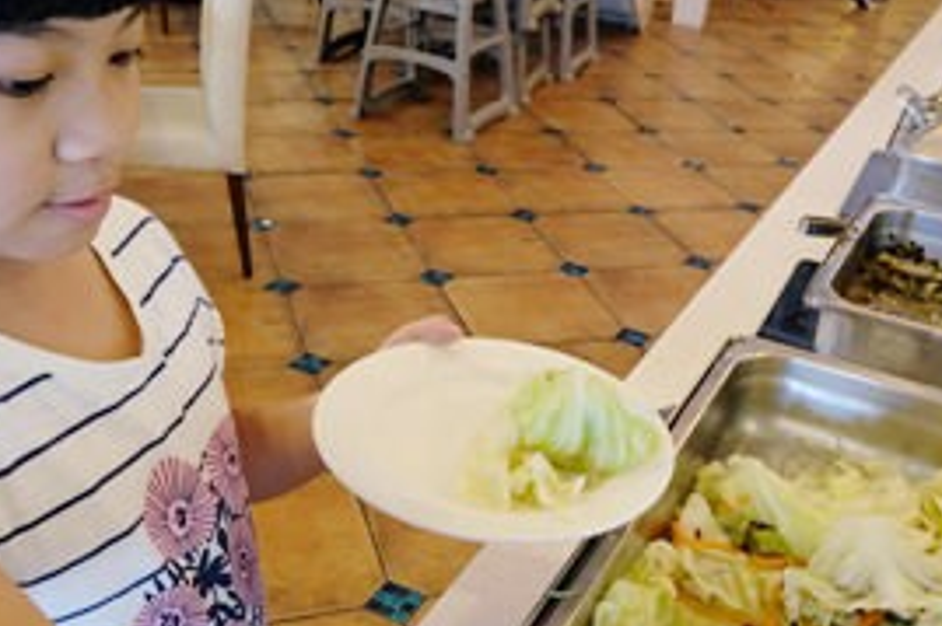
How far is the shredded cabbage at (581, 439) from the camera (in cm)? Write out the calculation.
Opposite edges: (487, 442), (665, 442)
True size ≈ 16.2 cm
Size in pixels = 665 - 487 = 178 px
Focal length ≈ 1030 px
Depth = focal length * true size / size in pixels = 1030 * 16.2 / 178 = 93.7 cm
